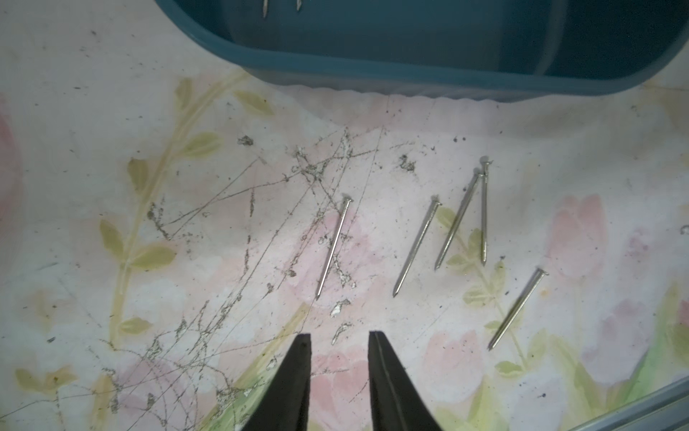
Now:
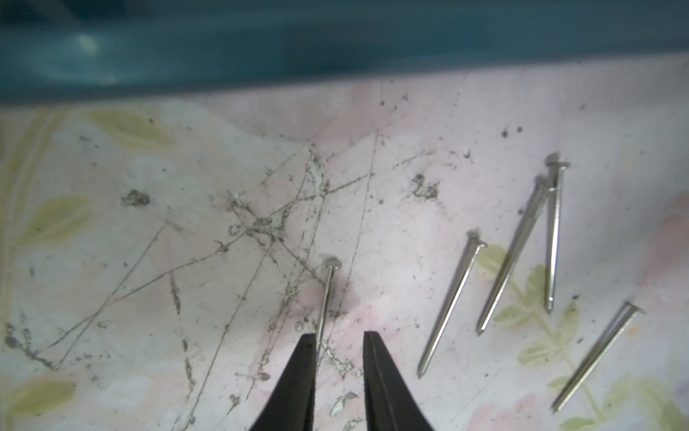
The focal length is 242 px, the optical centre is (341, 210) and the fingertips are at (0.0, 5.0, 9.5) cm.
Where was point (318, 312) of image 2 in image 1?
[333, 233]
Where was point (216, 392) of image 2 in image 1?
[259, 278]
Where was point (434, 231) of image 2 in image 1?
[410, 192]
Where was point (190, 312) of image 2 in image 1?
[258, 217]
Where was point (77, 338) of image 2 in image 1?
[188, 220]
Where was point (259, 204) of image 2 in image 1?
[311, 156]
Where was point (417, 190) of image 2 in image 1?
[402, 164]
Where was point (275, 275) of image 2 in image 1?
[312, 202]
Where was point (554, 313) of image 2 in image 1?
[487, 266]
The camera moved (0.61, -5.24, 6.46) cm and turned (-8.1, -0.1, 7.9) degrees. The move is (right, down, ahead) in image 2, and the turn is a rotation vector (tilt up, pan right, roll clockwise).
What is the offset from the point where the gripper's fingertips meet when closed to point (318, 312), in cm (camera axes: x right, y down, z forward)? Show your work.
Match in image 1: (333, 233)
Lens distortion: small
Corrected for the turn = (333, 233) rotated by (8.1, 0.1, -7.9) degrees = (334, 200)
Parallax in y = 200 − 312 = -112 px
Pixels from centre = 200 − 210 = -10 px
Depth = (focal length × move down − pixels from centre × move ahead) / parallax = (242 × (-5.24) − (-10) × 6.46) / (-112) = (-1268.08 − (-64.6)) / (-112) = -1203.48 / (-112) = 10.7 cm
Right of the camera ≈ -1.0 cm
Down from the camera ≈ 4.2 cm
Offset = (right, down, depth) − fingertips = (-1.0, 4.2, 10.7) − (0.0, 5.0, 9.5) = (-1.0, -0.8, 1.2) cm
Between the fingers? maybe
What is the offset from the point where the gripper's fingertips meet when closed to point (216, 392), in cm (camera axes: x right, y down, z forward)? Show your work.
Match in image 1: (259, 278)
Lens distortion: small
Corrected for the turn = (259, 278) rotated by (8.1, 0.1, -7.9) degrees = (270, 252)
Parallax in y = 252 − 392 = -140 px
Pixels from centre = 252 − 210 = 42 px
Depth = (focal length × move down − pixels from centre × move ahead) / parallax = (242 × (-5.24) − 42 × 6.46) / (-140) = (-1268.08 − 271.32) / (-140) = -1539.4 / (-140) = 11.0 cm
Right of the camera ≈ -5.7 cm
Down from the camera ≈ 7.8 cm
Offset = (right, down, depth) − fingertips = (-5.7, 7.8, 11.0) − (0.0, 5.0, 9.5) = (-5.7, 2.8, 1.5) cm
Between the fingers? no
